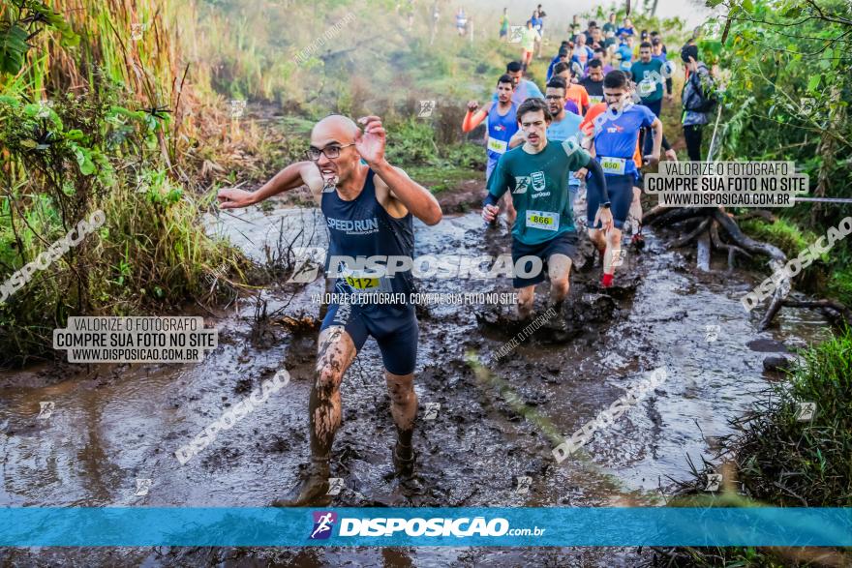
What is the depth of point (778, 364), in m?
5.78
